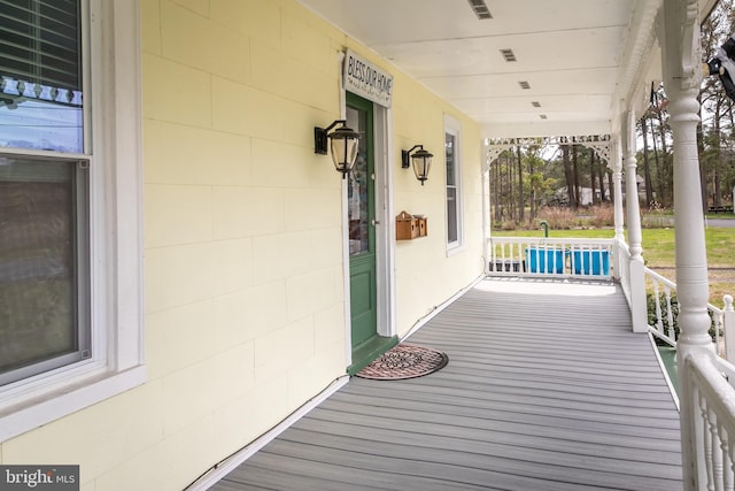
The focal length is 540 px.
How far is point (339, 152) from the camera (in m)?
3.424
